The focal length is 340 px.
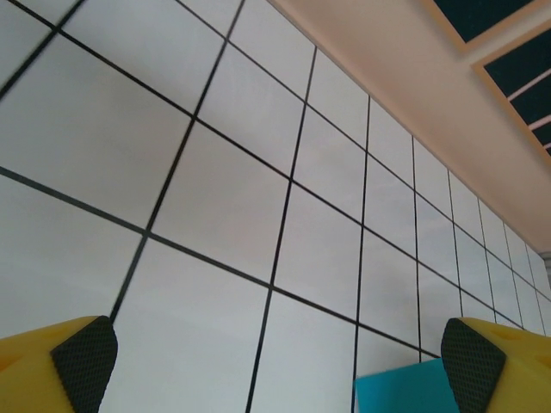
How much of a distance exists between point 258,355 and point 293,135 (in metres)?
0.198

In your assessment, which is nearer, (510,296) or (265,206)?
(265,206)

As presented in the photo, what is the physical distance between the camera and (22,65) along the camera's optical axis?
19.4cm

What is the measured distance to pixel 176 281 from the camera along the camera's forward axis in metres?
0.212

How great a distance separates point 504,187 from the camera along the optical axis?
60.2 cm

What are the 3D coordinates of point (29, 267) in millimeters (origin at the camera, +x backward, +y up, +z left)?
(-167, -29, 121)

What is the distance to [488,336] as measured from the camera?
0.076 meters

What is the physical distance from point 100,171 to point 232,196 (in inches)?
3.67

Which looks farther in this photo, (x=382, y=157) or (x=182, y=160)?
(x=382, y=157)

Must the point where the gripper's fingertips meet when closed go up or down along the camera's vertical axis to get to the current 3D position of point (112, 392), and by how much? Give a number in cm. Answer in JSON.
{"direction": "down", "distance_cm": 6.0}

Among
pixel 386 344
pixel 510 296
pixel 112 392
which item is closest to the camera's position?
pixel 112 392

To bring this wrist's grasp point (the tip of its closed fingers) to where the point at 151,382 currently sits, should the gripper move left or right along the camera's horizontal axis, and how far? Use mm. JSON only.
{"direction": "left", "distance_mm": 68}

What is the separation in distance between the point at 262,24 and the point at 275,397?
13.44 inches

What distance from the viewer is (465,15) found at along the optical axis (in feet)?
1.253

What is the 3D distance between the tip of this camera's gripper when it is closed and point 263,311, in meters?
0.157

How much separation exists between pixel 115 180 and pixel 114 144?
0.081 ft

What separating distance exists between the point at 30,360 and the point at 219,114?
235 mm

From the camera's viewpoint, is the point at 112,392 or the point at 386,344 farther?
the point at 386,344

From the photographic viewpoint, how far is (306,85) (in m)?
0.366

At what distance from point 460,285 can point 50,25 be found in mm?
504

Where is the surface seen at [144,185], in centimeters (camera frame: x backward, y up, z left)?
(-21.8, 1.5, 8.3)

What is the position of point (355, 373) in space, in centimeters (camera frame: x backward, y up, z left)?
(-28.2, -13.8, -6.8)

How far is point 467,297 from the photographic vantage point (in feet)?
1.485

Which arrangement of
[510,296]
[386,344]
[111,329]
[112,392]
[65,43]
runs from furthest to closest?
[510,296], [386,344], [65,43], [112,392], [111,329]

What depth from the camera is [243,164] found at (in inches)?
10.87

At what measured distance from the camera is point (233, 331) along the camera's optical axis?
22.6cm

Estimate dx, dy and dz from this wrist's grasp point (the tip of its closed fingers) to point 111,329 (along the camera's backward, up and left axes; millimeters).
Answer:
(0, 0, 46)
